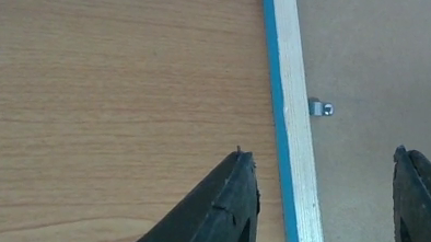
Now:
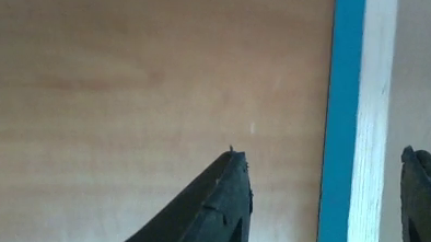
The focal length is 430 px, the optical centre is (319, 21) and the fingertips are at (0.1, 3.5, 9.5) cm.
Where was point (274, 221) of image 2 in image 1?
out of view
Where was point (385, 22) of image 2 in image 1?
[306, 159]
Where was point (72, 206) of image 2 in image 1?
out of view
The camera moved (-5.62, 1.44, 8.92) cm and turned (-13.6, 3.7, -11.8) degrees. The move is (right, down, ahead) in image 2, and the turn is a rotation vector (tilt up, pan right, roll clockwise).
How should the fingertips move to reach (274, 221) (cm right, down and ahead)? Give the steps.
Match in image 1: out of view, so can't triangulate
Depth: about 15.3 cm
Right of the camera = (x - centre x) * depth / focal length = (274 - 319) * 15.3 / 430 = -1.6 cm
Down from the camera = (y - centre y) * depth / focal length = (221 - 21) * 15.3 / 430 = 7.1 cm
Offset = (right, down, depth) - fingertips = (-1.6, 7.1, 15.3) - (0.1, 3.5, 9.5) = (-1.7, 3.6, 5.8) cm
Would closing now pinch that exact spot? no
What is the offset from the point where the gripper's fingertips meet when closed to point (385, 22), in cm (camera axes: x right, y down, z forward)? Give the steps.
Match in image 1: (306, 159)
Lens distortion: small
Corrected for the turn = (306, 159) rotated by (13.6, -3.7, 11.8) degrees = (263, 46)
Parallax in x = 263 - 385 = -122 px
Pixels from centre = 263 - 319 = -56 px
Depth = (focal length * move right - pixels from centre * move ahead) / parallax = (430 * (-5.62) - (-56) * 8.92) / (-122) = (-2416.6 - (-499.52)) / (-122) = -1917.08 / (-122) = 15.7 cm
Right of the camera = (x - centre x) * depth / focal length = (385 - 319) * 15.7 / 430 = 2.4 cm
Down from the camera = (y - centre y) * depth / focal length = (22 - 21) * 15.7 / 430 = 0.0 cm
Offset = (right, down, depth) - fingertips = (2.4, 0.0, 15.7) - (0.1, 3.5, 9.5) = (2.3, -3.5, 6.2) cm
Would closing now pinch that exact spot? no
